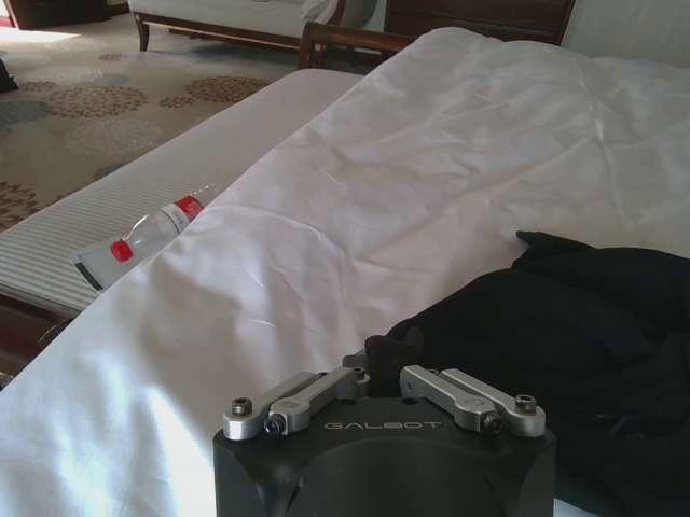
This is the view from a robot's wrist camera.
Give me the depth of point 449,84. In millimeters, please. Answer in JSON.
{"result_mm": 965}
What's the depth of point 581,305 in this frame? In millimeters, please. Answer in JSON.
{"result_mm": 348}
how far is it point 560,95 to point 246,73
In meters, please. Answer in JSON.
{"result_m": 2.614}
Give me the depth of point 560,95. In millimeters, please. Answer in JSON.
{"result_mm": 941}
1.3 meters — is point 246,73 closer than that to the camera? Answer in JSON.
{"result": false}
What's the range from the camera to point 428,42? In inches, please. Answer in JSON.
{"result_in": 49.6}
